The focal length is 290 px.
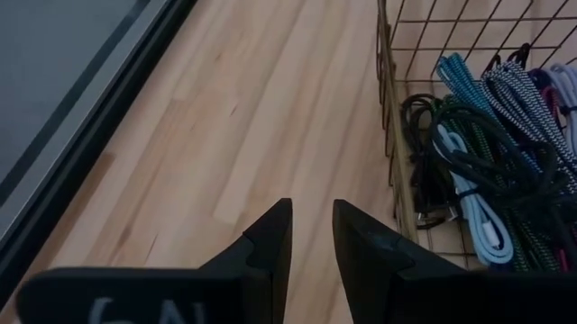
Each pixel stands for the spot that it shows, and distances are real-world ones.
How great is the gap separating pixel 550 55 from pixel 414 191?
8.58 inches

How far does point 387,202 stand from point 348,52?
17.1 cm

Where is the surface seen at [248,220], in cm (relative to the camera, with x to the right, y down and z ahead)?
(-3.7, 4.9, 25.4)

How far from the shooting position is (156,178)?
0.274 metres

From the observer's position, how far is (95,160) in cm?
28.5

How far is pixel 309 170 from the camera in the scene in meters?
0.269

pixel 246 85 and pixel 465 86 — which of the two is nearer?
pixel 465 86

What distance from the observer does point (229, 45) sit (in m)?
0.334

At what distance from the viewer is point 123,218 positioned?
0.261 meters

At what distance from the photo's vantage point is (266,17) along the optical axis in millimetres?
349

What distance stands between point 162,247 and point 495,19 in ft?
1.291

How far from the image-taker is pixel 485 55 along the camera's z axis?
31.1 cm

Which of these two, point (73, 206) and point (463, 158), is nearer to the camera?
point (463, 158)

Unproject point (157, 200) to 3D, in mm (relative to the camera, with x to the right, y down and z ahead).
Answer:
(-122, 32, 266)

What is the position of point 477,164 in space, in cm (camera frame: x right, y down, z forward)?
(14.0, -0.1, 21.6)

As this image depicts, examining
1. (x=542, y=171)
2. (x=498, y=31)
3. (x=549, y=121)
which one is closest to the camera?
(x=542, y=171)

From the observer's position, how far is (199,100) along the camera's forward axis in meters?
0.306

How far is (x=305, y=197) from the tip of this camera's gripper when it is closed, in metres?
0.150

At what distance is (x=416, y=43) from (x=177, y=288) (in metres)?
0.359

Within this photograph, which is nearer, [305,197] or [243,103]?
[305,197]

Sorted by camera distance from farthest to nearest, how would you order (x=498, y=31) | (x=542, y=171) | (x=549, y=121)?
(x=498, y=31) → (x=549, y=121) → (x=542, y=171)

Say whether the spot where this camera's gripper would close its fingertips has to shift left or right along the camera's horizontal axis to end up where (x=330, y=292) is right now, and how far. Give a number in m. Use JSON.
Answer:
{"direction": "right", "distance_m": 0.021}

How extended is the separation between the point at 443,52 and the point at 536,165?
14.6 cm

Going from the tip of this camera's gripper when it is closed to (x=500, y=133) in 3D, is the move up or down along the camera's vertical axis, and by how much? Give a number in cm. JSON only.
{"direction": "up", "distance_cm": 4.3}

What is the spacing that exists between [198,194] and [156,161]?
57 millimetres

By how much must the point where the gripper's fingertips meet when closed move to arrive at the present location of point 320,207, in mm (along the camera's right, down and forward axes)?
(16, 18, 146)

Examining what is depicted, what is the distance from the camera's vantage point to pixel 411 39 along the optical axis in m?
0.325
